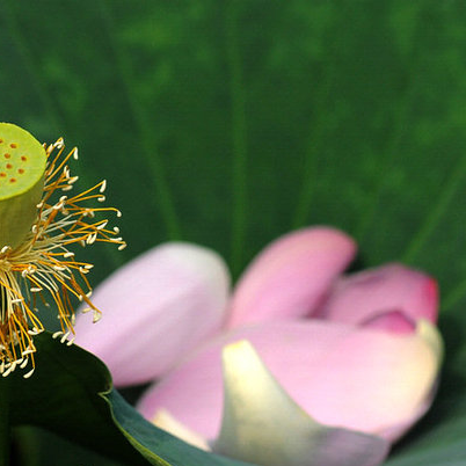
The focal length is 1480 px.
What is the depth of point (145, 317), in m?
0.577
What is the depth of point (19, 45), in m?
0.663
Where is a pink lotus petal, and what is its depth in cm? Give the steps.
Position in the image: (314, 376)
Edges: (143, 397), (437, 369)
Size in pixels = √((437 − 143)² + (397 − 369)²) = 295 px
Physical size ≈ 11.4 cm
Distance = focal length × physical size ÷ size in pixels = 1480 × 11.4 ÷ 295 = 57.2 cm
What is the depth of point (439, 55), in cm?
66.5
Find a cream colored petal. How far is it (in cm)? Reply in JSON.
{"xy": [286, 429], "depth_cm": 49.4}
